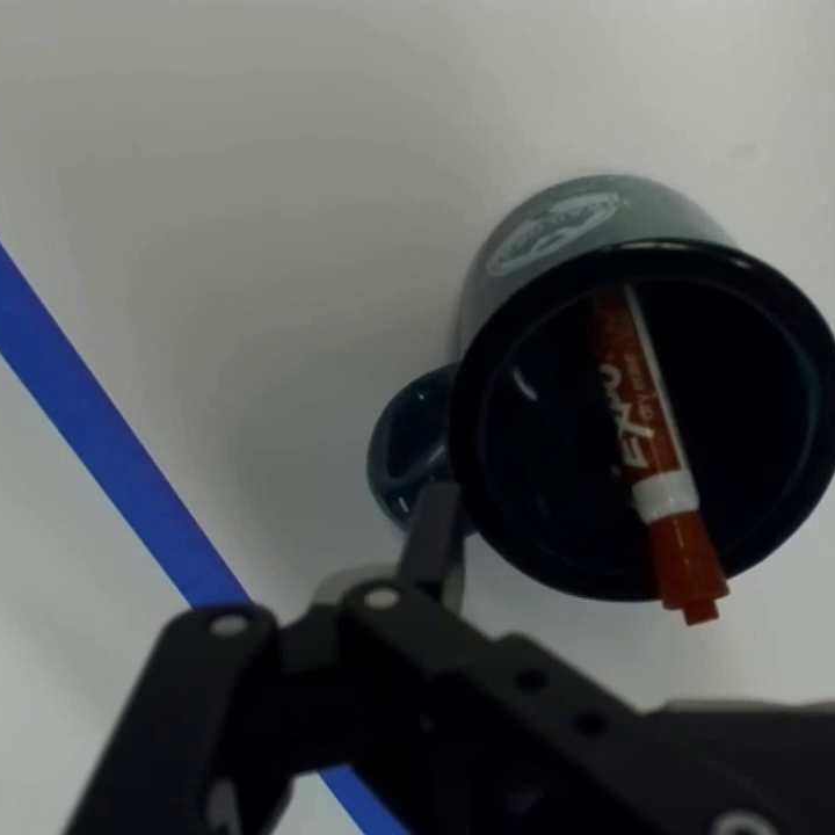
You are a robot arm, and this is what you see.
Prompt: To shove the orange-red cap seen at (684, 554) toward the middle of the image, which side of it do you press on, right or left?
Response: right

Prompt: Pushing the orange-red cap seen at (684, 554) leftward: does that bring it nearer the image centre?
Response: yes

